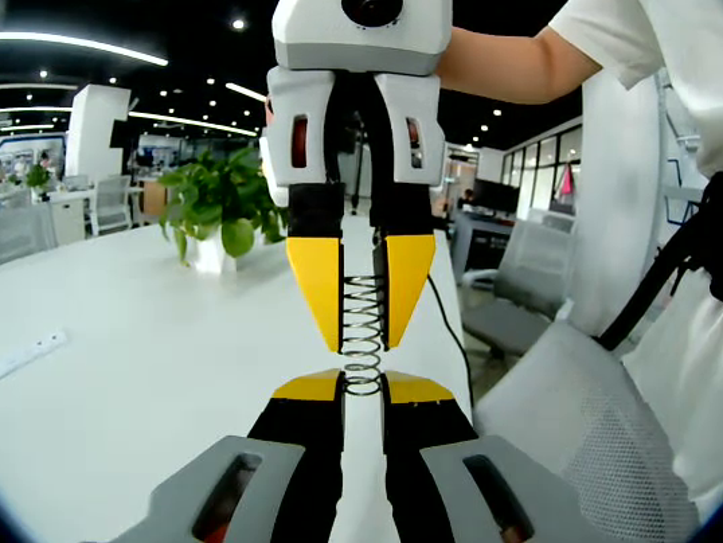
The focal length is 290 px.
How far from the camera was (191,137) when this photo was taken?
502.7cm

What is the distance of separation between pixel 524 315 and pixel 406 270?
1.580 metres

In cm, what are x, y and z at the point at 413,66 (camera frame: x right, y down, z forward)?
(2.4, -9.0, 10.1)

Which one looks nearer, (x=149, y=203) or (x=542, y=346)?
(x=542, y=346)

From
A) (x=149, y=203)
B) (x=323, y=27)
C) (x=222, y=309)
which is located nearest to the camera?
(x=323, y=27)

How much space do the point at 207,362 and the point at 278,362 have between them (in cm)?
10.2

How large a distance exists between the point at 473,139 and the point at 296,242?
692.8 centimetres

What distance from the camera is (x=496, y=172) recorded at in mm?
5911

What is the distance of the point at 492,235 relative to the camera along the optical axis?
99.64 inches

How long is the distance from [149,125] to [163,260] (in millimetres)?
6282

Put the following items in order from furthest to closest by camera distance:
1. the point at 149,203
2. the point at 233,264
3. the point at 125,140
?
the point at 149,203, the point at 125,140, the point at 233,264

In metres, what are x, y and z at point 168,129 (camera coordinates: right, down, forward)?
(-4.287, -3.060, 4.662)

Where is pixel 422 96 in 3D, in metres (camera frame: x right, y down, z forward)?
(0.029, -0.080, 0.112)

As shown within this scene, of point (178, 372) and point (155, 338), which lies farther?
point (155, 338)

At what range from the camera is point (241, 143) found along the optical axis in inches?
208.45

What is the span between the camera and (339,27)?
3.04 inches

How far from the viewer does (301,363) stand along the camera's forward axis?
381 millimetres

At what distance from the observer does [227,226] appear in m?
0.546

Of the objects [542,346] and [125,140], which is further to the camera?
[125,140]

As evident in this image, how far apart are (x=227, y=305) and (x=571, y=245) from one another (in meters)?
1.703

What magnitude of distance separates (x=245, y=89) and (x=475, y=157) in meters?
5.217

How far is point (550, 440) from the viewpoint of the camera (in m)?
0.192

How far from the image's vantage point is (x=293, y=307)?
538 millimetres
